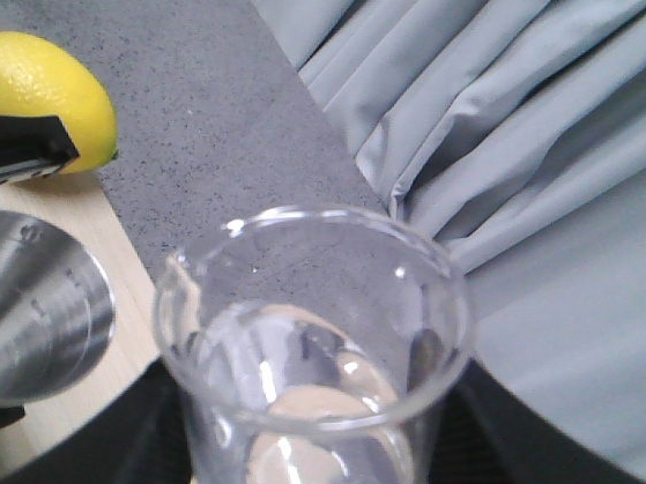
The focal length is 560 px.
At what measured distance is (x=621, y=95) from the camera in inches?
18.14

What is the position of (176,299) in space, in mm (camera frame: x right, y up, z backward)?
(-31, -12, -120)

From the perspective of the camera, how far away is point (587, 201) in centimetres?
49.1

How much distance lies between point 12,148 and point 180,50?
0.338m

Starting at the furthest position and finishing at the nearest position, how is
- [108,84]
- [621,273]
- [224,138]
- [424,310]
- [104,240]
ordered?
1. [621,273]
2. [224,138]
3. [108,84]
4. [104,240]
5. [424,310]

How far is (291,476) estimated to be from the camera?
0.096 m

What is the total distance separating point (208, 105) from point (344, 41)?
0.622 feet

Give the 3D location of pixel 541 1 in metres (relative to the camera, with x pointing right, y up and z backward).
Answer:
(0.178, 0.196, -0.460)

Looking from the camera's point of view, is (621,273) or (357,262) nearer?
(357,262)

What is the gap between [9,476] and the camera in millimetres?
69

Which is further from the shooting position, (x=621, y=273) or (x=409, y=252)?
(x=621, y=273)

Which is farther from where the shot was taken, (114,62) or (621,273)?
(621,273)

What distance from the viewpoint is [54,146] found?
0.208 meters

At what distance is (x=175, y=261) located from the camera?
14.5 centimetres

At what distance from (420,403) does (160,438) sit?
0.130ft

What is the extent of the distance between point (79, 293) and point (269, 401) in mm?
58

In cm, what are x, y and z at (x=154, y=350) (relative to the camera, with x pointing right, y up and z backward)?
(-9.3, -6.0, -31.4)

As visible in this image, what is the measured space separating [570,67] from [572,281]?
0.657 feet

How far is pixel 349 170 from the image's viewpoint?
1.966 ft

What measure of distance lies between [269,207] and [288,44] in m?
0.250

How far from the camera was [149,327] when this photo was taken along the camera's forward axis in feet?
1.047

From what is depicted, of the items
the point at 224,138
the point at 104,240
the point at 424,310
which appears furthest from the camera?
the point at 224,138

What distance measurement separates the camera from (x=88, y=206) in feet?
1.089
